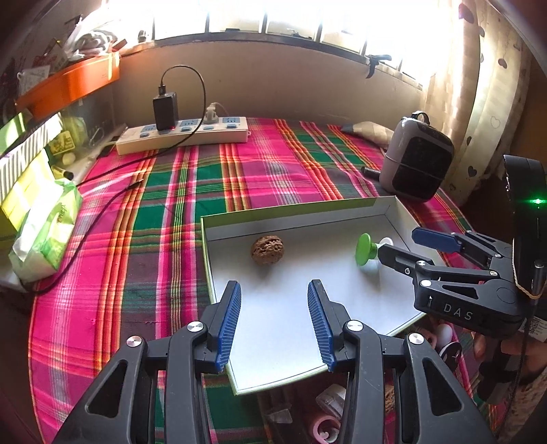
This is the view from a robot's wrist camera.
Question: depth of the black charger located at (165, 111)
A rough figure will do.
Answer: Roughly 0.29 m.

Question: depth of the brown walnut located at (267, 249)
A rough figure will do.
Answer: Roughly 0.18 m.

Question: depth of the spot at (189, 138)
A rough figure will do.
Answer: Roughly 0.32 m.

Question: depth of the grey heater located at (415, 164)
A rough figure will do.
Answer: Roughly 0.25 m.

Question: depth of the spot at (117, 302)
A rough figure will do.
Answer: Roughly 0.15 m.

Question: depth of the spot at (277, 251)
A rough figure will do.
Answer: Roughly 0.18 m.

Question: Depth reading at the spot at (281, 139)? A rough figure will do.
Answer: Close to 0.38 m.

